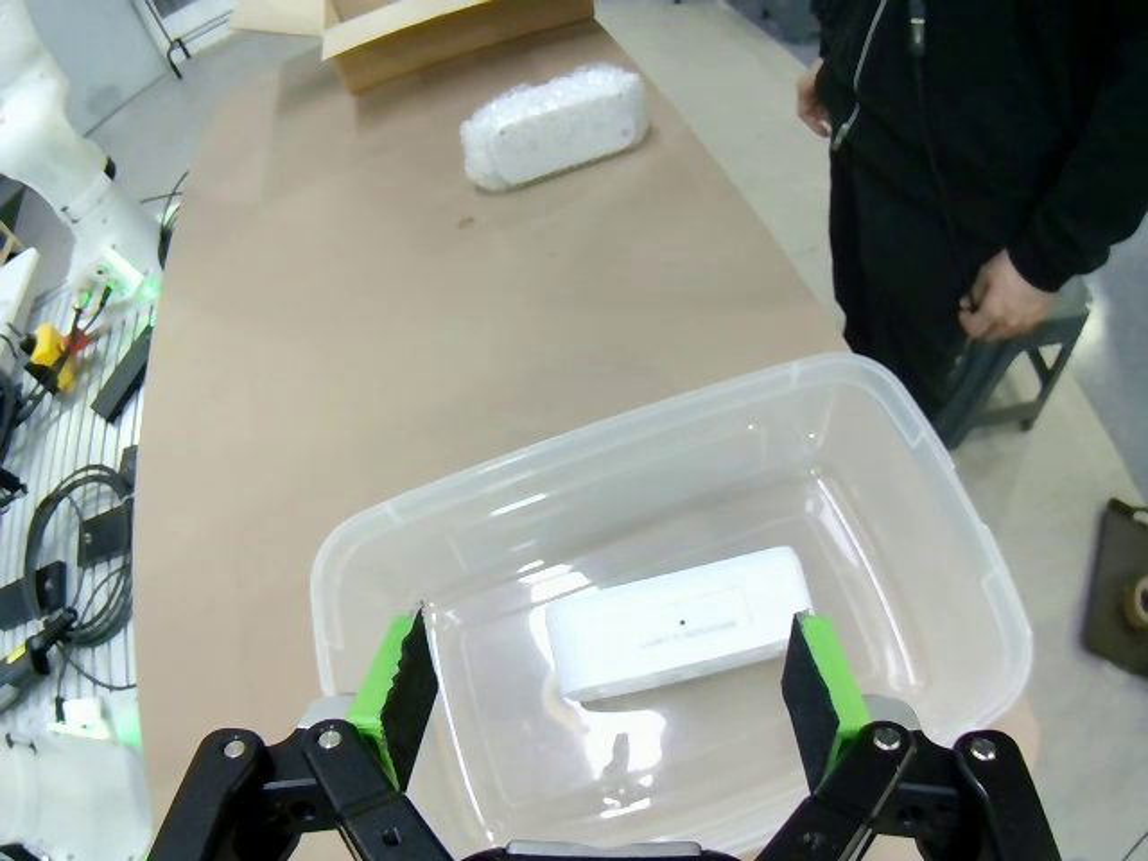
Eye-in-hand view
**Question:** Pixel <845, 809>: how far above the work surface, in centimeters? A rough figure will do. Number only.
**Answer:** 30

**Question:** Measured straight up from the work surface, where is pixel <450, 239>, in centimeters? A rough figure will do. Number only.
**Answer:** 0

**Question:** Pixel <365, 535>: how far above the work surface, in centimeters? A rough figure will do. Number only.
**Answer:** 10

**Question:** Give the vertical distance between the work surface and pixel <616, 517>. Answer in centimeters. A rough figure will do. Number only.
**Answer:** 2

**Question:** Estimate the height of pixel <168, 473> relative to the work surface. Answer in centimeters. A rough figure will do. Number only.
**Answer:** 0

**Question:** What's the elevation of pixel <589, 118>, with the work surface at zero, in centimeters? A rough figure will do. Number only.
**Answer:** 5

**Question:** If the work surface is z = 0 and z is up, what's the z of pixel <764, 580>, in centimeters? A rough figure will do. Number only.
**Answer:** 7

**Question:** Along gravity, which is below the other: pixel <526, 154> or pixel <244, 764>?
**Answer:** pixel <526, 154>

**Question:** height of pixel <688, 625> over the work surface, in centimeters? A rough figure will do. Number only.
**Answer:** 7

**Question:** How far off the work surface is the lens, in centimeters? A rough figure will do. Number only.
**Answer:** 39

